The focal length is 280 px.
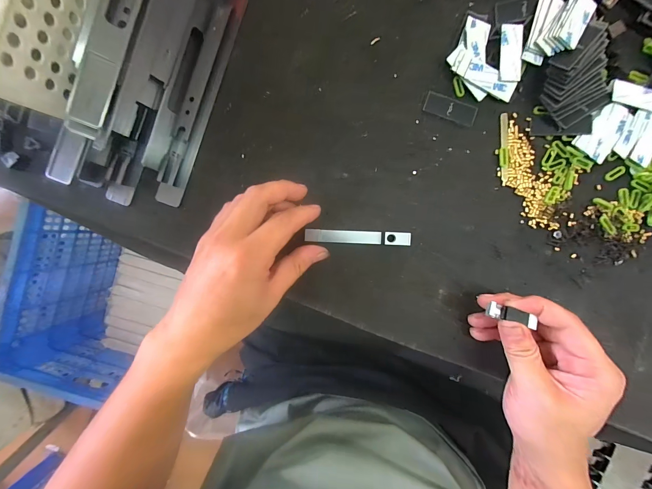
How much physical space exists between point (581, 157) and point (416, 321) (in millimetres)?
221

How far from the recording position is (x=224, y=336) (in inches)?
8.56

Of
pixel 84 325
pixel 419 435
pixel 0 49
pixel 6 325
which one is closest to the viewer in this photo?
pixel 0 49

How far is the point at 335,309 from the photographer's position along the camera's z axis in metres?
0.28

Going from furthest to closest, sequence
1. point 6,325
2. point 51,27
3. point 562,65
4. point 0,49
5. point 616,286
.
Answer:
point 6,325, point 616,286, point 562,65, point 51,27, point 0,49

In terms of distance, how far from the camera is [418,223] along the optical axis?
0.28 meters

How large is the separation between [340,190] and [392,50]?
0.467ft

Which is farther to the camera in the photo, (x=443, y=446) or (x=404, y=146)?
(x=443, y=446)

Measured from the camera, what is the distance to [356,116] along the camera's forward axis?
27.0 cm

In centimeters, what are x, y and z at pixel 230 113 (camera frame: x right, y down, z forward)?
(-9.4, -12.9, 27.3)

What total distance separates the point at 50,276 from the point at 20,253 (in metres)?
0.09

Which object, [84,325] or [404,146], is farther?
[84,325]

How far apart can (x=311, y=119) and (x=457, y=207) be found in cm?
16.8

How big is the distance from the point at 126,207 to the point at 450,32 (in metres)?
0.35

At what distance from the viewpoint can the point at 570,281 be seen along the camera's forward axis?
27.4 cm

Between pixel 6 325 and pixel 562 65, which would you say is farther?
pixel 6 325

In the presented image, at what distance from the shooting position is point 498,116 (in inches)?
10.66

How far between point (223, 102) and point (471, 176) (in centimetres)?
25.2

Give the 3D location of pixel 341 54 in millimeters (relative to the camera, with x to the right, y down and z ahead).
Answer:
(15, -184, 269)

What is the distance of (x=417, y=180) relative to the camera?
10.78 inches

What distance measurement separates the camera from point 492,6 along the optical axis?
26.5cm

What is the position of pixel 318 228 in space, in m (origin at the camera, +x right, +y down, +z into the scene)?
(-0.008, -0.015, 0.270)

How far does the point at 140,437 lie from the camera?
23.5cm
